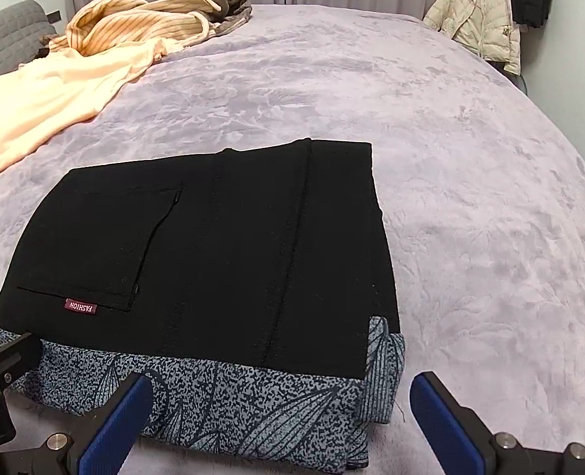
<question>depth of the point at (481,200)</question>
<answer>~26.0 centimeters.</answer>
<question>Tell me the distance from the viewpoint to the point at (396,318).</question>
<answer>~14.8 centimeters.</answer>
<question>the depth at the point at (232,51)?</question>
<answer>~57.3 centimeters.</answer>
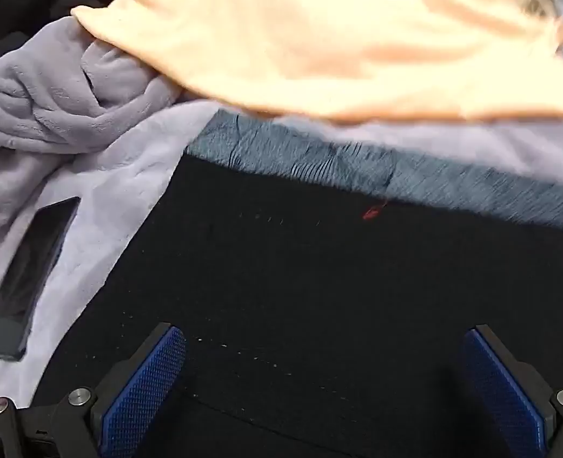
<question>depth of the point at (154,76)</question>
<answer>~30.6 centimeters.</answer>
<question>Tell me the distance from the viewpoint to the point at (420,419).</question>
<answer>~12.1 centimeters.</answer>
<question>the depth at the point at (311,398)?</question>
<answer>~13.5 centimeters.</answer>
